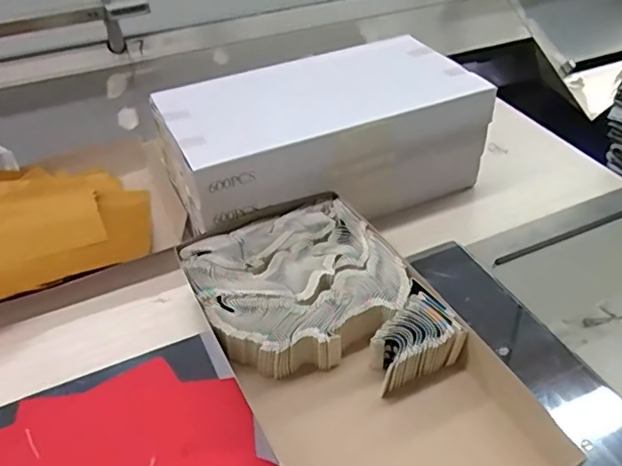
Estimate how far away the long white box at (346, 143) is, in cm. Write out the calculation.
Edge pixels: (168, 169), (496, 93)
Real size ≈ 35.7 cm
Size in pixels = sqrt((496 - 168)^2 + (169 - 93)^2) = 337 px
Focal length ≈ 570 px
Depth = focal length * real size / size in pixels = 570 * 35.7 / 337 = 60.4 cm
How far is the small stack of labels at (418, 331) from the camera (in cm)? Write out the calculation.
Edge pixels: (444, 305), (381, 396)
Real size ≈ 8.3 cm
Size in pixels = sqrt((444 - 381)^2 + (396 - 305)^2) = 111 px
Depth = focal length * real size / size in pixels = 570 * 8.3 / 111 = 42.6 cm
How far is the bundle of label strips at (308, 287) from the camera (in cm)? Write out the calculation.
Edge pixels: (213, 330), (387, 243)
Real size ≈ 16.2 cm
Size in pixels = sqrt((387 - 213)^2 + (330 - 243)^2) = 195 px
Depth = focal length * real size / size in pixels = 570 * 16.2 / 195 = 47.4 cm
